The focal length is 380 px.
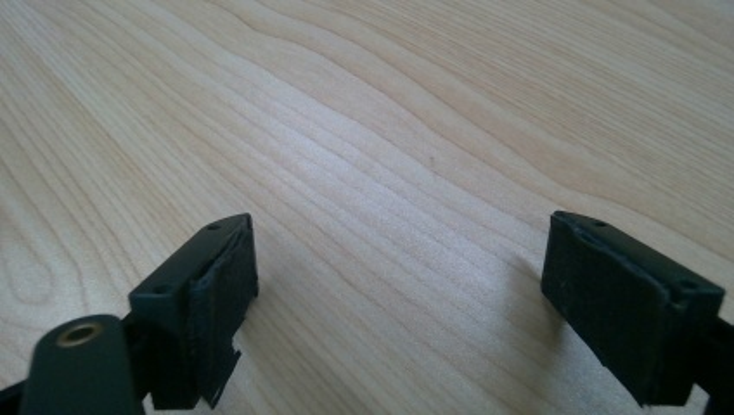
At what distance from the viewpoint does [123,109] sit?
0.13 m

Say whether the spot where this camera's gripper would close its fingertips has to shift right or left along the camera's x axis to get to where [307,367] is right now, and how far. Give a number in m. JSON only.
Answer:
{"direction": "left", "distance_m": 0.023}

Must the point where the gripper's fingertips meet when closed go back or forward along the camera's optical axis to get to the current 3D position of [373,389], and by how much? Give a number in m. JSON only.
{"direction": "back", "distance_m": 0.022}

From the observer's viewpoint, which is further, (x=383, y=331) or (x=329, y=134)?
(x=329, y=134)

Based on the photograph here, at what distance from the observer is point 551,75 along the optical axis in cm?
14.3

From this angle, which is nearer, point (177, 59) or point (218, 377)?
point (218, 377)

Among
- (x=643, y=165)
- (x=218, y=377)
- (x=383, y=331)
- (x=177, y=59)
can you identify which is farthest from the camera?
(x=177, y=59)

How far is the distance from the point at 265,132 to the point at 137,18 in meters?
0.09

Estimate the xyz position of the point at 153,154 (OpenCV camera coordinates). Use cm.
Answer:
(-7.1, -1.7, 12.4)

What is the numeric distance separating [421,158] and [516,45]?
7.1cm

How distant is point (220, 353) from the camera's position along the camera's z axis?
0.06m

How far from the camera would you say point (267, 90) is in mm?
138

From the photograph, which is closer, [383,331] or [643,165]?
[383,331]

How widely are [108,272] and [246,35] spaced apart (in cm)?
10.4

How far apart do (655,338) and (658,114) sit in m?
0.11

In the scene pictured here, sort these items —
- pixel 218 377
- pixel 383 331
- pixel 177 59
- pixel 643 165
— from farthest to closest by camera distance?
pixel 177 59, pixel 643 165, pixel 383 331, pixel 218 377

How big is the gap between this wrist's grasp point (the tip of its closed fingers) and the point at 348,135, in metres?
0.04

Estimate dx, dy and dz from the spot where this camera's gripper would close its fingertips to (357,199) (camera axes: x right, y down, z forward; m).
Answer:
(-0.012, -0.009, 0.004)

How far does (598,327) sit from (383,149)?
0.258ft

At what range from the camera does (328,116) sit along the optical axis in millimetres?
132

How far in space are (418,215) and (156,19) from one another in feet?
0.46

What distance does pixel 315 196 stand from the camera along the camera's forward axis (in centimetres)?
11.7

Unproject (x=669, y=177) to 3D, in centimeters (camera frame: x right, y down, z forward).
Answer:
(9.8, -1.0, 12.0)

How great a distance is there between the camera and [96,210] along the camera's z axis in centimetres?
11.4

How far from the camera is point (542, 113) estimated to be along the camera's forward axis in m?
0.13

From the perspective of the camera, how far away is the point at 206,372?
5.9 cm

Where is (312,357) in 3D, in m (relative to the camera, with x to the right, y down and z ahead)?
(-0.013, 0.038, 0.094)
